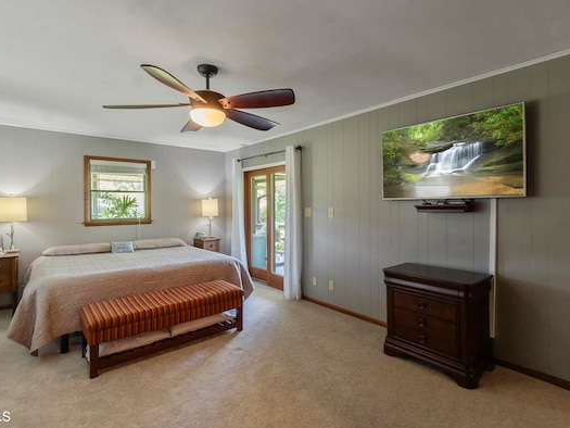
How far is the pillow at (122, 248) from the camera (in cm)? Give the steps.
Edges: (110, 248), (134, 246)
Actual size ~ 34.7 cm
Apparent size = sqrt((134 - 110)**2 + (248 - 246)**2) = 24 px
Focal length ~ 310 px
Depth = focal length * actual size / apparent size = 310 * 34.7 / 24 = 448.2 cm
